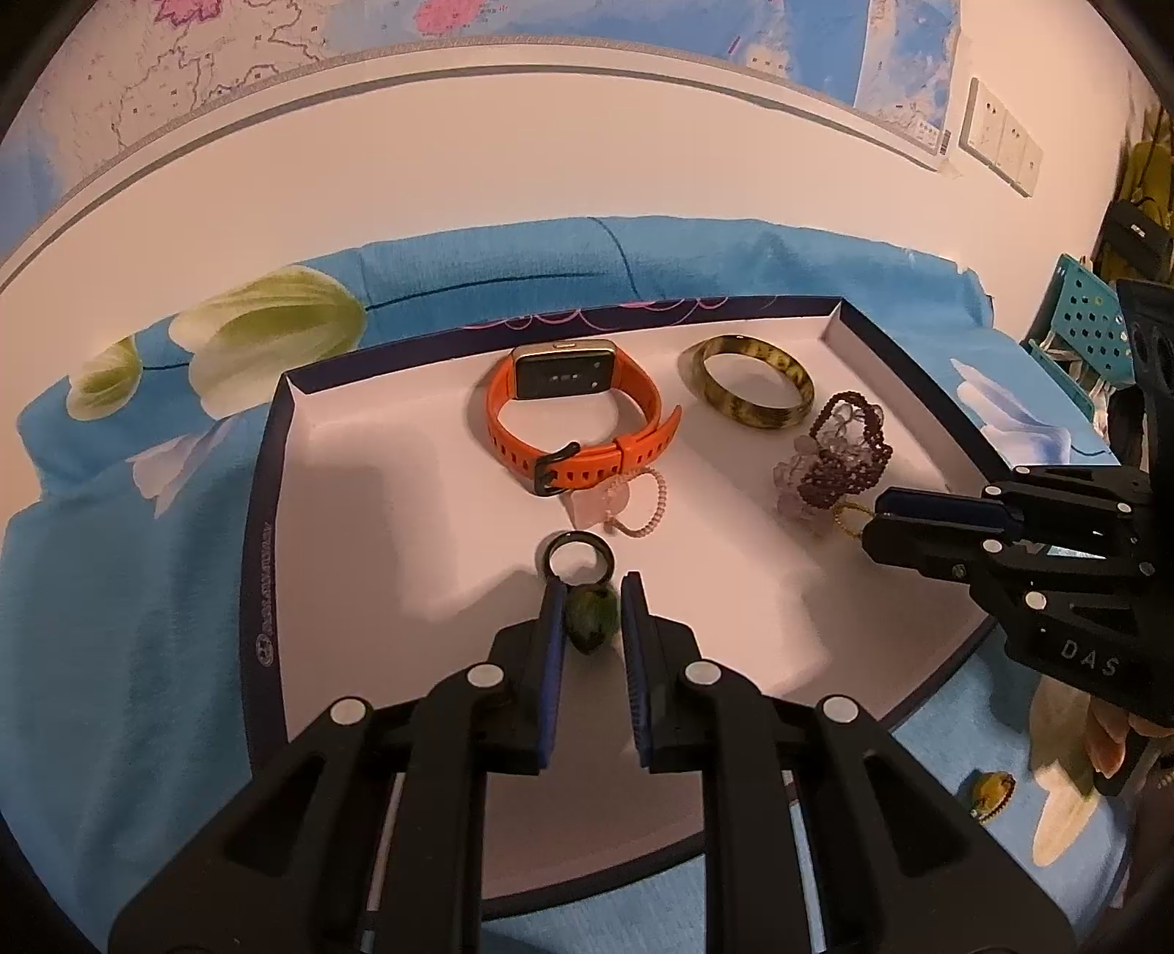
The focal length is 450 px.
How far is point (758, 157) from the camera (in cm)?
23.1
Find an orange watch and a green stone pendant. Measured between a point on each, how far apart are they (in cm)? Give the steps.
Orange watch: at (560, 369), depth ≈ 17.8 cm
Green stone pendant: at (593, 607), depth ≈ 12.5 cm
Gap across the image ≈ 8.1 cm
Depth gap = 17.8 - 12.5 = 5.3 cm
Distance = sqrt(gap across the image^2 + depth gap^2) = sqrt(8.1^2 + 5.3^2) = 9.7 cm
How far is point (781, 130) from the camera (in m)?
0.218
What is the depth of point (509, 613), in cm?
12.8
